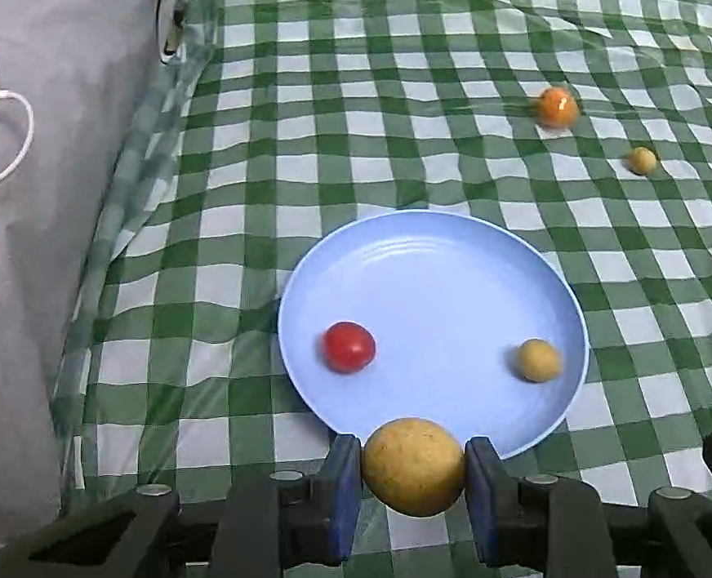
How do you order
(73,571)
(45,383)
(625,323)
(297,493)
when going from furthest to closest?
(625,323)
(45,383)
(297,493)
(73,571)

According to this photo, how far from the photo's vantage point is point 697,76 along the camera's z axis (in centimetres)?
60.7

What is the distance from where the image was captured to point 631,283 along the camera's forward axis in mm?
423

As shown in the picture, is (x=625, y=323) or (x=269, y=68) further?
(x=269, y=68)

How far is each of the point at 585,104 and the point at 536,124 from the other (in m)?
0.07

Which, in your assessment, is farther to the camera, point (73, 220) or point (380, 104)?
point (380, 104)

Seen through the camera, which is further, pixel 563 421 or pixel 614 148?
pixel 614 148

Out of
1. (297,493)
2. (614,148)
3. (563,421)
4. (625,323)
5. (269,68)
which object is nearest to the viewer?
(297,493)

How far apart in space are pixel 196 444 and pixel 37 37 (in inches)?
11.66

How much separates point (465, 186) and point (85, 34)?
0.33m

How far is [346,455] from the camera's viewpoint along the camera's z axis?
12.7 cm

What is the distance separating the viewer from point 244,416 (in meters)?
0.35

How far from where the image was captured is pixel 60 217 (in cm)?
34.6

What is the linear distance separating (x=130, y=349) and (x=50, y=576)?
31.4 cm

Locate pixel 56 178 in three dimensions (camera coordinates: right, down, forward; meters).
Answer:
(-0.188, -0.069, 0.343)

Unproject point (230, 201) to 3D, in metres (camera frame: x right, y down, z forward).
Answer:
(-0.095, -0.066, 0.449)

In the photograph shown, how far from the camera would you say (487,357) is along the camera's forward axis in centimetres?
37.7

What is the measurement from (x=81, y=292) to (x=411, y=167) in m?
0.28

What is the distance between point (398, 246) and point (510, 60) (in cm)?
30.7

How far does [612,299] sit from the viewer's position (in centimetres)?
41.4

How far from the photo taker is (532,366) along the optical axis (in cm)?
35.7

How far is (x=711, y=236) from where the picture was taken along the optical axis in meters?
0.46

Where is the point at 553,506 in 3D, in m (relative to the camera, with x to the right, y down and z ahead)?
(0.031, 0.035, 0.088)
